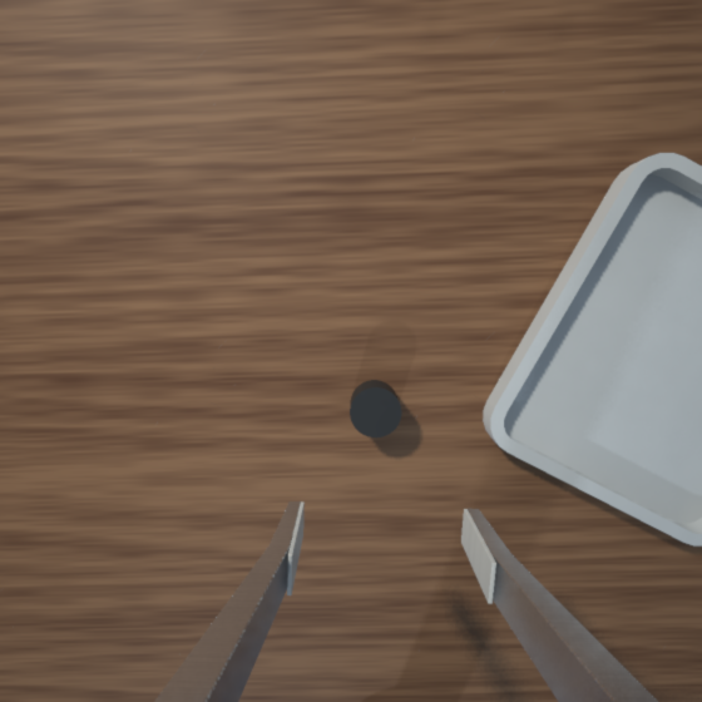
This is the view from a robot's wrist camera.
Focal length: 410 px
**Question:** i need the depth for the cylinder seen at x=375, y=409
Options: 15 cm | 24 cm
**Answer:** 24 cm

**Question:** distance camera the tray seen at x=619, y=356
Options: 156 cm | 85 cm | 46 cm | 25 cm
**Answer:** 25 cm

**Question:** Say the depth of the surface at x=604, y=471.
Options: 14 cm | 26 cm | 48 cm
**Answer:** 26 cm

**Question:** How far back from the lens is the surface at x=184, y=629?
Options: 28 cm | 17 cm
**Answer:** 28 cm

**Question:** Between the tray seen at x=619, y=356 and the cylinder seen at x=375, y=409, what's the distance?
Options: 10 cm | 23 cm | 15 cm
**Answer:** 15 cm

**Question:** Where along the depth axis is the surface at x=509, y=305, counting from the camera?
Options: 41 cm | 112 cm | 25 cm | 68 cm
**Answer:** 25 cm

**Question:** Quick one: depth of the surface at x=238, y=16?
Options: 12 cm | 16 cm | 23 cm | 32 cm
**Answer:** 23 cm

